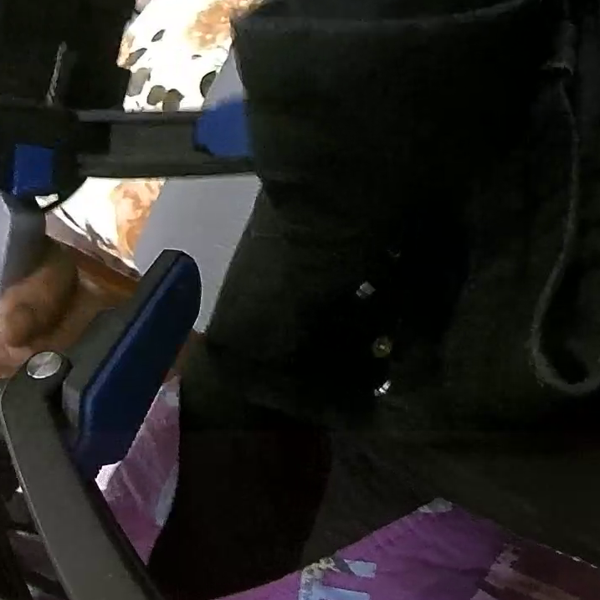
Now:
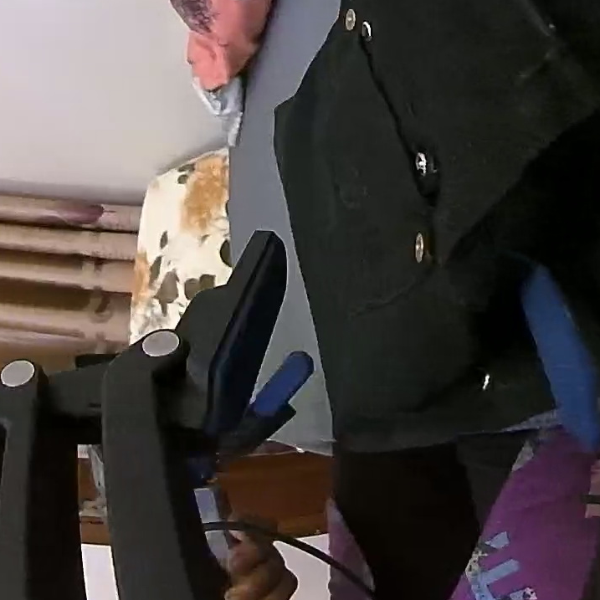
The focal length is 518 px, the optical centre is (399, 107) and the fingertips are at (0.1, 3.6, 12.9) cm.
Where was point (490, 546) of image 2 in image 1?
[348, 567]
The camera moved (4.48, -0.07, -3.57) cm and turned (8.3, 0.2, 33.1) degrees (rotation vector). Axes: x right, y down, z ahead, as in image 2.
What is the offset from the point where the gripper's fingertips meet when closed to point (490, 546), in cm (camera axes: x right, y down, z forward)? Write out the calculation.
In image 1: (348, 567)
Lens distortion: too large to triangulate
Depth by eye ~ 14.5 cm
Right of the camera ~ 3.6 cm
Down from the camera ~ 17.2 cm
Offset = (right, down, depth) - fingertips = (3.6, 17.2, 14.5) - (0.1, 3.6, 12.9) = (3.5, 13.6, 1.6) cm
Would closing now pinch that exact spot? no
